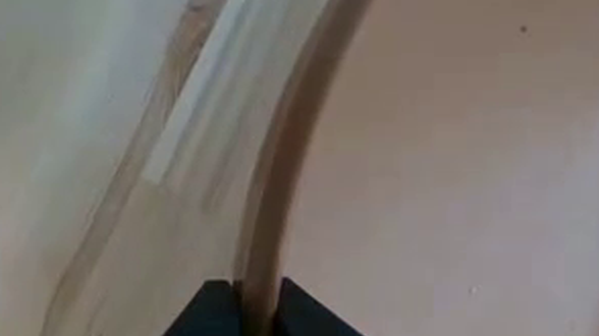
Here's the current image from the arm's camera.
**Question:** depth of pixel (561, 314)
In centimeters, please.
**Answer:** 17.7 centimeters

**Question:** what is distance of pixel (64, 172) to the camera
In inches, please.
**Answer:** 10.7 inches

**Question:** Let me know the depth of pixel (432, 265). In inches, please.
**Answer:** 5.7 inches

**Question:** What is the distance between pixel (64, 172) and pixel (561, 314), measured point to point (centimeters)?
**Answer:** 19.4 centimeters

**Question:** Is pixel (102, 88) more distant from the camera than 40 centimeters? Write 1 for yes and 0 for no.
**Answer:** 0

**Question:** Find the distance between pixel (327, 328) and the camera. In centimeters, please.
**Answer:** 8.6 centimeters

